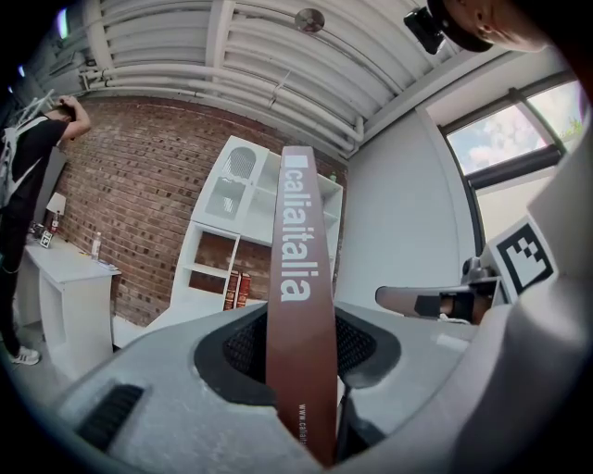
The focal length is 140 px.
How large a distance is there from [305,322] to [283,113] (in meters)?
1.645

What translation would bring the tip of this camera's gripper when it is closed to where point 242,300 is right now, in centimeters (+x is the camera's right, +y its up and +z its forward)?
(-34.2, -34.8, 66.5)

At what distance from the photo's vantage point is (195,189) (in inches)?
37.76

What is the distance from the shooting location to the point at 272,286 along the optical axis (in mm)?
80

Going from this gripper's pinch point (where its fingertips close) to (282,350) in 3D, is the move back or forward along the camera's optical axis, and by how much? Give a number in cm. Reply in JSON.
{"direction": "back", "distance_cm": 4.7}

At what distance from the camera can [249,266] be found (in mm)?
1063

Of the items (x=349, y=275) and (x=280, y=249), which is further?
(x=349, y=275)

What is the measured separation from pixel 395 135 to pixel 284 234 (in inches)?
72.02

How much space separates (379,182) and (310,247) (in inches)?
59.23

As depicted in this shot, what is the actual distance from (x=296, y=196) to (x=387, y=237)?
121.3 cm

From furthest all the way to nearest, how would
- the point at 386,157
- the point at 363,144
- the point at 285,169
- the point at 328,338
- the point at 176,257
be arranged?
the point at 363,144
the point at 386,157
the point at 176,257
the point at 285,169
the point at 328,338

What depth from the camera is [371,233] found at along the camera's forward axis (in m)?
1.209

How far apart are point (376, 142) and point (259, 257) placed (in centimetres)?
181.9

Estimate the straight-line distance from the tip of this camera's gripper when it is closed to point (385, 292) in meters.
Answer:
0.104

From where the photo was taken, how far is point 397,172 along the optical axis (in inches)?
42.43

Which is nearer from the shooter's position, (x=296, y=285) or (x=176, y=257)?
(x=296, y=285)

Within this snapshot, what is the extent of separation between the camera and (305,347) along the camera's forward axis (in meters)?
0.064

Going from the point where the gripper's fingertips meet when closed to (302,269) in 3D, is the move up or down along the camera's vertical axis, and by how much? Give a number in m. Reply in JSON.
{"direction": "up", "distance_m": 0.032}

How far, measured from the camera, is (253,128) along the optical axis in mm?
1250

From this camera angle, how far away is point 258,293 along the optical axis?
1.059 meters

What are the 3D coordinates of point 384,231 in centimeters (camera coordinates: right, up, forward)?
(74.8, 2.4, 109.5)

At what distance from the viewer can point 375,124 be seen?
119.5 cm

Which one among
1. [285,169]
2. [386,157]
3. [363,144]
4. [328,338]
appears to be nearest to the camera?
[328,338]

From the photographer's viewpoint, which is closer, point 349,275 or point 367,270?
point 367,270

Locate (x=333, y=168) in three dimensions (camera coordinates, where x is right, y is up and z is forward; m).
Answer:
(0.446, 0.820, 1.620)

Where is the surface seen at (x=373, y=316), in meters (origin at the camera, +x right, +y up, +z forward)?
(0.044, -0.047, 0.068)

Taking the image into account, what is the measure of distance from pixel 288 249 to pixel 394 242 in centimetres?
119.3
